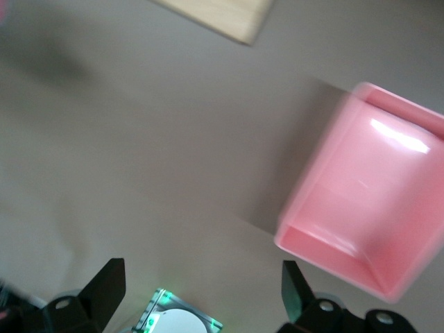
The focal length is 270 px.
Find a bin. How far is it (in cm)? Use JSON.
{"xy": [367, 200], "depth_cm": 54.8}
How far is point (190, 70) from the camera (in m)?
0.55
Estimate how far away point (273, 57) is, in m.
0.52
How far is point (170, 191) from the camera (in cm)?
62.1
